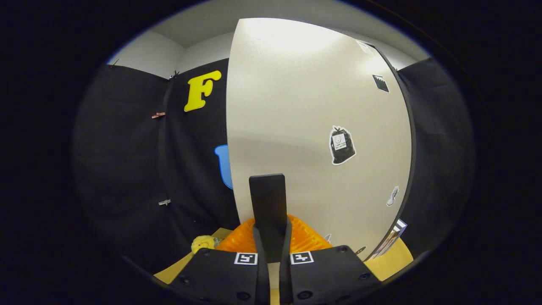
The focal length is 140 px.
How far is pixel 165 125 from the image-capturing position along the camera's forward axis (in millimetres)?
711

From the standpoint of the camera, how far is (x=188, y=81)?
68.5 cm

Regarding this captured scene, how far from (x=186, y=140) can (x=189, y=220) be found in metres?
0.618

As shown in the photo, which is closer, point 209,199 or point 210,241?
point 210,241

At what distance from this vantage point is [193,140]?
2.345 feet

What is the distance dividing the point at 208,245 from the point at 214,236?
0.218 metres

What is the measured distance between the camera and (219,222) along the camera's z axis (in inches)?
29.16

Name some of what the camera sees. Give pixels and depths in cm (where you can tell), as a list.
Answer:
- shoe cabinet door (313, 126)
- fuzzy yellow soft toy (203, 242): 45.7 cm
- flat dark handle (267, 199)

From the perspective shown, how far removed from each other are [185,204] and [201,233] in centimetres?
25.2

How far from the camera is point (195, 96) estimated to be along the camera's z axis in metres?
0.691

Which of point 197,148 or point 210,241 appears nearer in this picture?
point 210,241

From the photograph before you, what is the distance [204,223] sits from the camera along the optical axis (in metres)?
0.750

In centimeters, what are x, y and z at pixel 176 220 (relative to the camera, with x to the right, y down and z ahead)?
(-69.8, 51.1, 69.9)

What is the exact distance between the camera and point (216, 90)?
2.227 ft

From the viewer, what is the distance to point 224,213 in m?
0.729

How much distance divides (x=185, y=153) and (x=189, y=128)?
175 mm

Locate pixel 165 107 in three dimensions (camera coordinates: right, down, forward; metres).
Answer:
(-0.788, -0.419, 0.700)

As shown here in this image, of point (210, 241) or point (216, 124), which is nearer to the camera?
point (210, 241)
